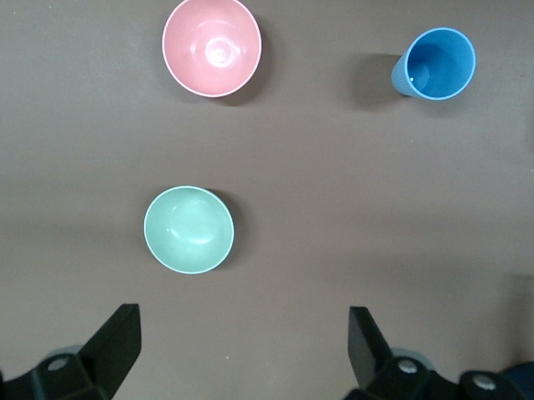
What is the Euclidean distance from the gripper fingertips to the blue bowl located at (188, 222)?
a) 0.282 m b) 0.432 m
b
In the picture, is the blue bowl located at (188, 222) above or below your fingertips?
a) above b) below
a
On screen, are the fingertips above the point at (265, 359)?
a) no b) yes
b
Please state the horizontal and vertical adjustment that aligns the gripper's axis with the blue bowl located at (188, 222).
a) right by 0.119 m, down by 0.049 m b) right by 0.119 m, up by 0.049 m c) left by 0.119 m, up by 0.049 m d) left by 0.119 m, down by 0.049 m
d
